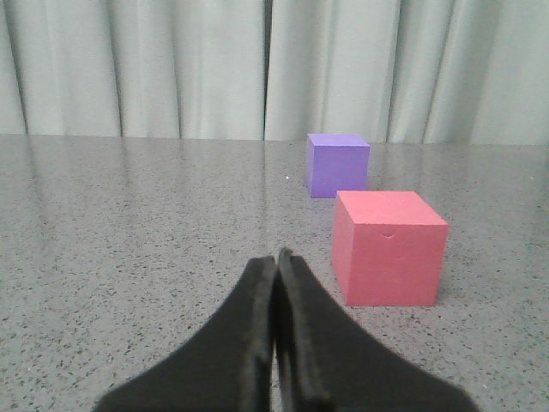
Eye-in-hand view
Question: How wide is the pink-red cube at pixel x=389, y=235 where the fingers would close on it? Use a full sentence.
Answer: For the pink-red cube at pixel x=389, y=235, the width is 8.1 cm.

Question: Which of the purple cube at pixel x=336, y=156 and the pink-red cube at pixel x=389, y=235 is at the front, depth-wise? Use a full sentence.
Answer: Between the pink-red cube at pixel x=389, y=235 and the purple cube at pixel x=336, y=156, the nearer to the camera turns out to be the pink-red cube.

